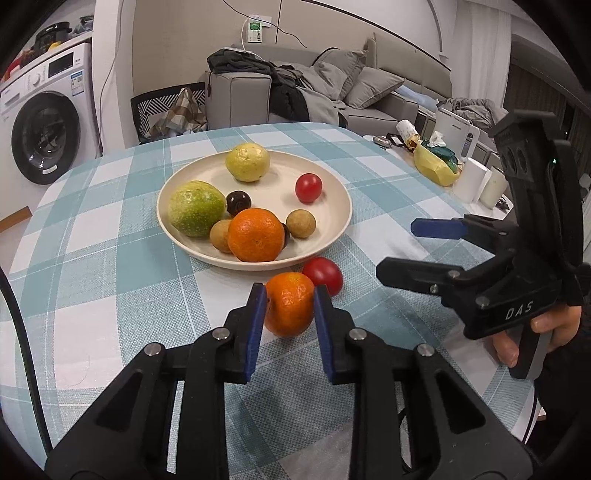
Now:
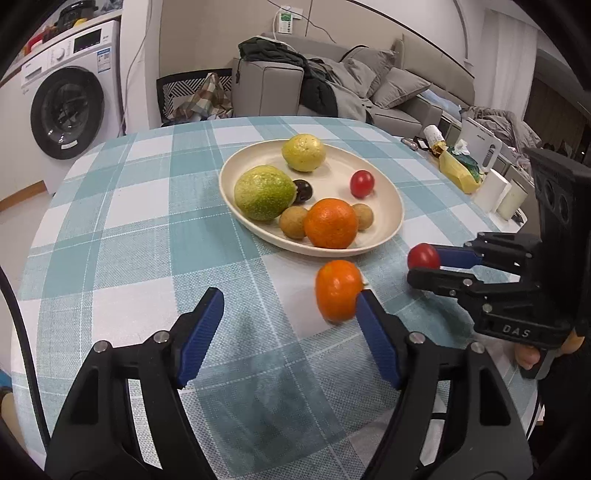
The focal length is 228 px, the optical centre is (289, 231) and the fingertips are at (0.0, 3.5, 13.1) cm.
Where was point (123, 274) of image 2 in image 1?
[78, 295]
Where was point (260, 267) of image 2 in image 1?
[192, 284]
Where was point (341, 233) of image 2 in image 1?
[260, 245]
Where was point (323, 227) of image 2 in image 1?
[240, 240]
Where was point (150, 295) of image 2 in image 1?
[97, 313]
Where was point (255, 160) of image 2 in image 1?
[201, 175]
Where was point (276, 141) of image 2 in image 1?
[222, 154]
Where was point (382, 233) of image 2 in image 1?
[327, 238]
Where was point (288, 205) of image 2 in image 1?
[218, 219]
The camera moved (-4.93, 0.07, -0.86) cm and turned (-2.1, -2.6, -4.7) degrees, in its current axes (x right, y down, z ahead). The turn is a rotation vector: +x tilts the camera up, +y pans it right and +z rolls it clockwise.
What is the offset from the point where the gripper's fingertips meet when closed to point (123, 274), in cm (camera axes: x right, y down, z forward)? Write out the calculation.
In image 1: (78, 295)
Lens distortion: too large to triangulate
Depth by eye ≈ 14.9 cm
Right of the camera ≈ -13.7 cm
Down from the camera ≈ 3.6 cm
From the fingertips = (right, down, depth) - fingertips = (-13.7, 3.6, 14.9) - (0.0, 3.5, 13.1) = (-13.7, 0.1, 1.8) cm
Between the fingers? no
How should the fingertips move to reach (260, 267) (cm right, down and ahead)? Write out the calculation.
In image 1: (192, 284)
Lens distortion: too large to triangulate
Depth by eye ≈ 17.8 cm
Right of the camera = (x - centre x) * depth / focal length = (260 - 289) * 17.8 / 228 = -2.3 cm
Down from the camera = (y - centre y) * depth / focal length = (267 - 231) * 17.8 / 228 = 2.8 cm
From the fingertips = (right, down, depth) - fingertips = (-2.3, 2.8, 17.8) - (0.0, 3.5, 13.1) = (-2.3, -0.7, 4.7) cm
Between the fingers? no
